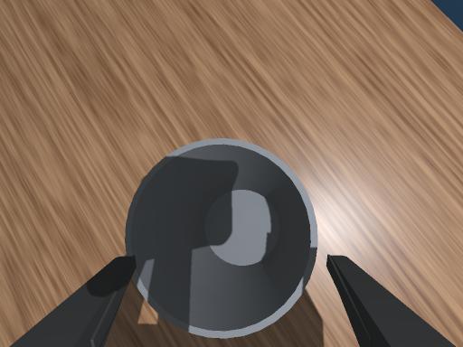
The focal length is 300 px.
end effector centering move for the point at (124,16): Left by 0.097m / up by 0.104m
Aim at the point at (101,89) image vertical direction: Up
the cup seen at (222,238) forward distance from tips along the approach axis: 0.110m
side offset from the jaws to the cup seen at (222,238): Left by 0.007m
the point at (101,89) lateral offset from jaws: Left by 0.115m
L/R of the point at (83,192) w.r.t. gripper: Left
